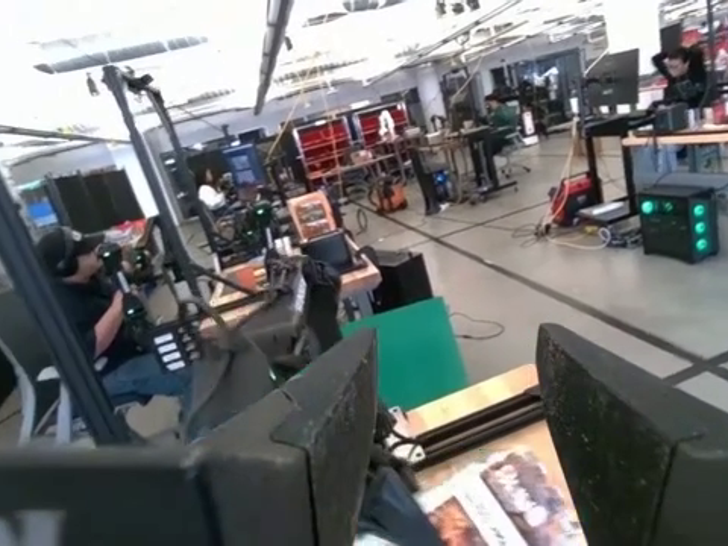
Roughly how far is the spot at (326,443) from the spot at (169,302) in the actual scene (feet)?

7.9ft.

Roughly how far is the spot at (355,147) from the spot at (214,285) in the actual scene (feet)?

12.2ft.

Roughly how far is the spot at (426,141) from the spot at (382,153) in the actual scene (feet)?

1.8ft.

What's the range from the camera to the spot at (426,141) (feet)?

19.1ft.

